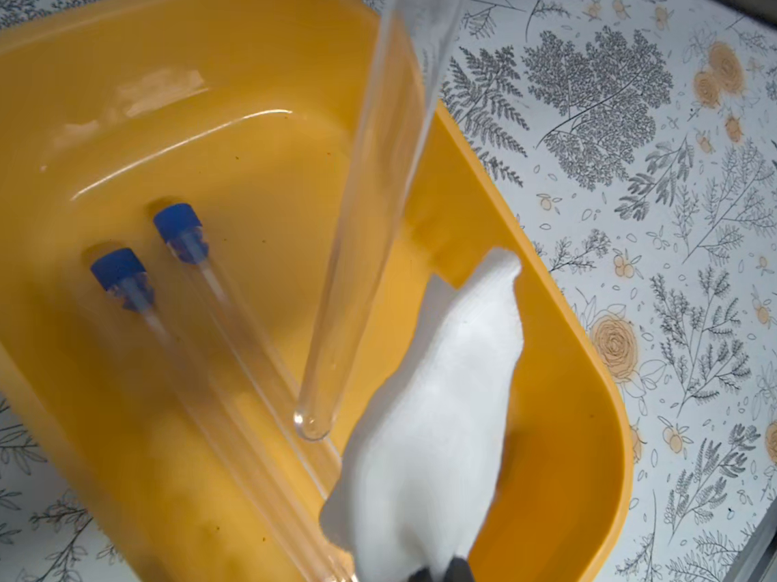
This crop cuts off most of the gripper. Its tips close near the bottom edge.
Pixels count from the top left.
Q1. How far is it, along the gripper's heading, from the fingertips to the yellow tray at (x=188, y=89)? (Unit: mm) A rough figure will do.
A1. In the pointing direction, the distance still to close between the jaws and the yellow tray is 136 mm.

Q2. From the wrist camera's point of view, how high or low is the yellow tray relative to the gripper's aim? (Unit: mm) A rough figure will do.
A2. In the wrist view, the vertical jog that puts the tool tip in line with the yellow tray is 82 mm up.

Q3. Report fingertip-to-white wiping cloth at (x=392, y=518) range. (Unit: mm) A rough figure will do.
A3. The white wiping cloth lies roughly 17 mm from the fingertips.

